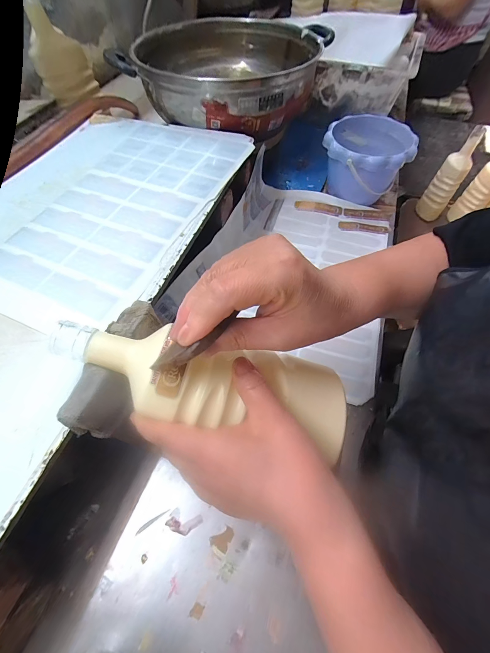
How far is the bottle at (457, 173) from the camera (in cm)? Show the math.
Opposite edges: (489, 126), (419, 217)
True size ≈ 36.2 cm
Apparent size = sqrt((489 - 419)^2 + (217 - 126)^2) = 115 px
Focal length ≈ 280 px
Distance from the camera = focal length * true size / apparent size = 280 * 36.2 / 115 = 88.1 cm
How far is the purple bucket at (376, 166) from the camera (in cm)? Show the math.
Opposite edges: (322, 144), (418, 144)
True size ≈ 18.6 cm
Apparent size = 418 - 322 = 96 px
Distance from the camera = focal length * true size / apparent size = 280 * 18.6 / 96 = 54.2 cm
